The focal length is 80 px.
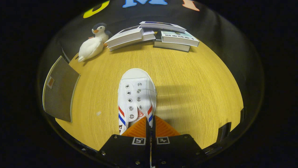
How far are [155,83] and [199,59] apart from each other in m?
0.230

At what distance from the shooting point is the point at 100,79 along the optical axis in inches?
9.62

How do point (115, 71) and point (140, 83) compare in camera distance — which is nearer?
point (140, 83)

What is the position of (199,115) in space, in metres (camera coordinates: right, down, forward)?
(0.131, 0.090, 0.151)

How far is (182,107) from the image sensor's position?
6.69 inches

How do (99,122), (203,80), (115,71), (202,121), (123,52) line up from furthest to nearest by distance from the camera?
(123,52)
(115,71)
(203,80)
(99,122)
(202,121)

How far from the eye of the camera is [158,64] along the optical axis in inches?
9.94

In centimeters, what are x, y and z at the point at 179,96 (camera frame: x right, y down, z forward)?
(7.9, 3.5, 18.7)

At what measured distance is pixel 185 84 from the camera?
204 mm

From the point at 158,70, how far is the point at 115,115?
0.647 ft

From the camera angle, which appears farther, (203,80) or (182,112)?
(203,80)

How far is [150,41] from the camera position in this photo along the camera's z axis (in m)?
0.357

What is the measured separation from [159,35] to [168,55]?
0.167m

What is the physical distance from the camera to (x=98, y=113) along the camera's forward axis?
17.7cm

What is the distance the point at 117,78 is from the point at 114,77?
1.4 cm

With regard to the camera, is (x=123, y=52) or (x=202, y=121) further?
(x=123, y=52)

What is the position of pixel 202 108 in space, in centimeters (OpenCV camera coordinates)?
(14.4, 7.3, 15.9)

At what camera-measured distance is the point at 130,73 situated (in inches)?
7.05

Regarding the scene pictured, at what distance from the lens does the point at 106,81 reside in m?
0.233

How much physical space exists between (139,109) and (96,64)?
1.084 ft

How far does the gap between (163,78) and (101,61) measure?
30.5 centimetres

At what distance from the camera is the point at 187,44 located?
0.259 meters

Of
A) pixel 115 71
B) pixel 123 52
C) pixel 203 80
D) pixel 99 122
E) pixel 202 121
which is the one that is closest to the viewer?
pixel 202 121
